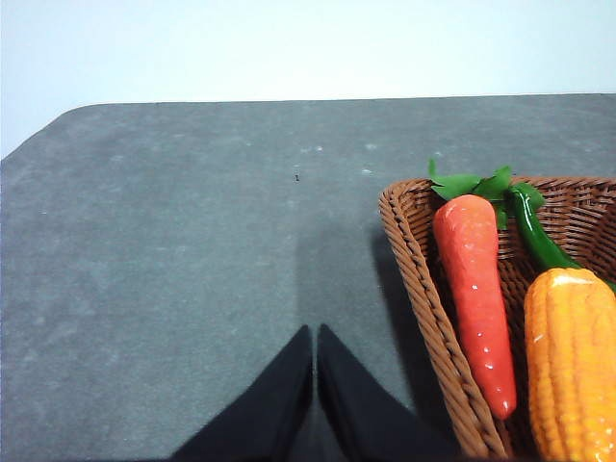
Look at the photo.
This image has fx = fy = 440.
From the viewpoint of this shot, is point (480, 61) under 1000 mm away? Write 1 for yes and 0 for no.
1
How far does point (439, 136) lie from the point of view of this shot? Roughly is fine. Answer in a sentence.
The estimated depth of point (439, 136) from the camera is 584 mm.
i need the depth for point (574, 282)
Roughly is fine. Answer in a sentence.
Along the camera's viewing axis, point (574, 282) is 239 mm out.
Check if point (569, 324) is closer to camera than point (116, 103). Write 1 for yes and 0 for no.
1
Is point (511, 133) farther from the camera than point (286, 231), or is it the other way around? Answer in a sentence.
Looking at point (511, 133) and point (286, 231), the one further back is point (511, 133).
